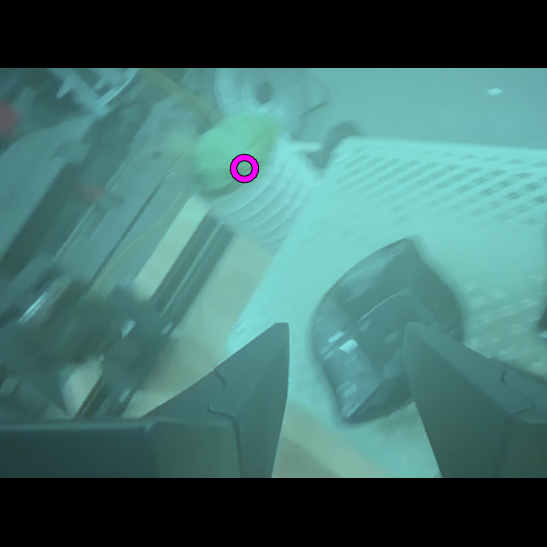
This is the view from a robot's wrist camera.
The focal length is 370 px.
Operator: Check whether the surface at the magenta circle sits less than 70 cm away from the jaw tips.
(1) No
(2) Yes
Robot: (2)
